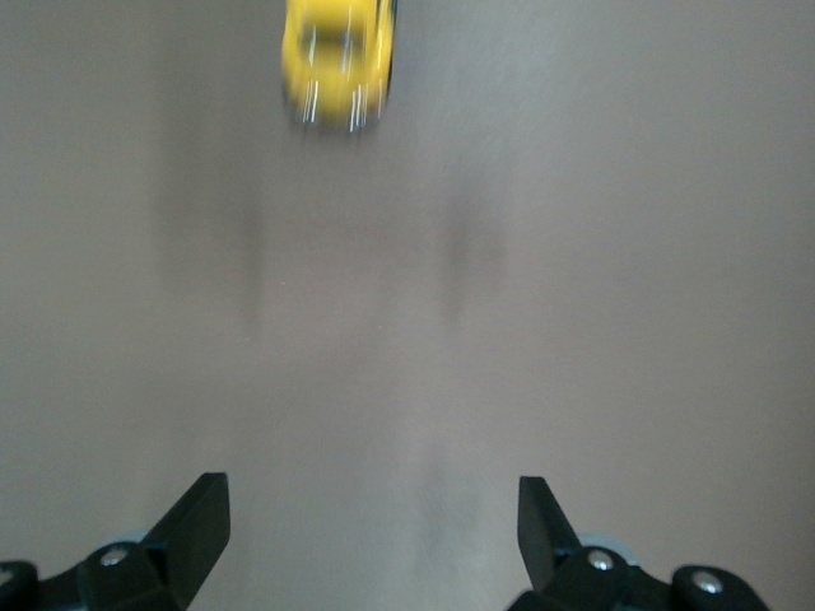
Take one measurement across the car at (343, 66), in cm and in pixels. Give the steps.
Real size ~ 4.3 cm
Opposite edges: (282, 66), (391, 66)
Size in pixels = 391 - 282 = 109 px
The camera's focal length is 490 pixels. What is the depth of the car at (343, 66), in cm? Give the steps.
Depth = focal length * real size / size in pixels = 490 * 4.3 / 109 = 19.3 cm
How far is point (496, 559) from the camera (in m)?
0.241
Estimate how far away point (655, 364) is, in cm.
23.4
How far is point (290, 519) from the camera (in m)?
0.234
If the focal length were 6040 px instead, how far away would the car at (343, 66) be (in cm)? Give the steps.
Depth = focal length * real size / size in pixels = 6040 * 4.3 / 109 = 238.3 cm
